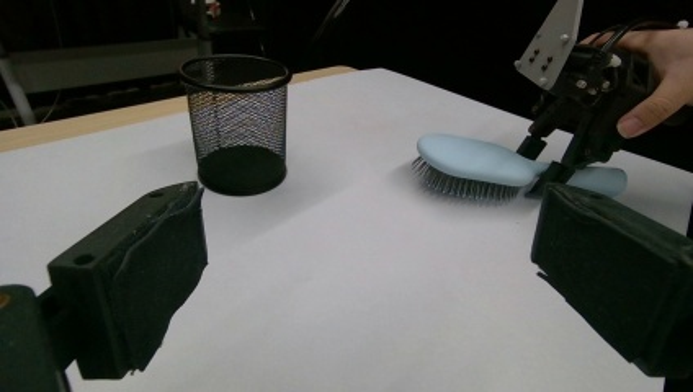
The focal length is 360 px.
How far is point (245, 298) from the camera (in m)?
0.23
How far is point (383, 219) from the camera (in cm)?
31.1
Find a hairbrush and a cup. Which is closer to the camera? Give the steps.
Hairbrush: pixel (473, 160), depth: about 33.2 cm
Cup: pixel (236, 123), depth: about 27.5 cm
Comparison: 27.5 < 33.2
Closer to the camera: cup
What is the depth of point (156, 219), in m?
0.07
